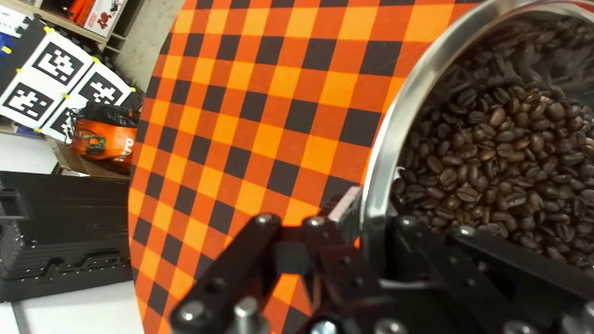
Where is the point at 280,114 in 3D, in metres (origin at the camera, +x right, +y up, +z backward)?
(-0.022, 0.071, -0.449)

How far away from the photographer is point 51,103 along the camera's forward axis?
1.860m

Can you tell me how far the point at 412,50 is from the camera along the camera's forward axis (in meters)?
0.364

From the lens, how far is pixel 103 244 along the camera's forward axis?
1.516 meters

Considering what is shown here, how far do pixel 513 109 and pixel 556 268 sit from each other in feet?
0.380

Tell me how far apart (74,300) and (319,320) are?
1.850 m

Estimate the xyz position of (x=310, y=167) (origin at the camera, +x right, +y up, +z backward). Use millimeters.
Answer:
(16, 1, -415)

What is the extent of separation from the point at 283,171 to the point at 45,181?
174.8cm

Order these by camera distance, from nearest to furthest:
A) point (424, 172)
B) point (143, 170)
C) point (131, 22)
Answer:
point (424, 172) → point (143, 170) → point (131, 22)

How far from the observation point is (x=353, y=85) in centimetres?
39.7

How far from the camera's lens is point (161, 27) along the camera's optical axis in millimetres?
2149

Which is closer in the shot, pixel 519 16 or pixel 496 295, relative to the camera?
pixel 496 295

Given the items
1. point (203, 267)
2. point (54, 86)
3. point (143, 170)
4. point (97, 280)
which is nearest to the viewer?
point (203, 267)

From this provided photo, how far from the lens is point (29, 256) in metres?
1.374

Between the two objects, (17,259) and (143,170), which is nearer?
(143,170)

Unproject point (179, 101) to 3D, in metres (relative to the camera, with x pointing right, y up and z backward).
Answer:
(-0.194, 0.110, -0.565)

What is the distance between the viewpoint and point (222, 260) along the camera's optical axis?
103mm

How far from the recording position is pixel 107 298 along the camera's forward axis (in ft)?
5.197

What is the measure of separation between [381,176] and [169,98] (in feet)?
1.737

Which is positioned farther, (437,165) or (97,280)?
(97,280)

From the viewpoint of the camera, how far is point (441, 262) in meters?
0.098

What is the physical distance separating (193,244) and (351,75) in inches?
13.07

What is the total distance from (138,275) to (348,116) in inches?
17.51
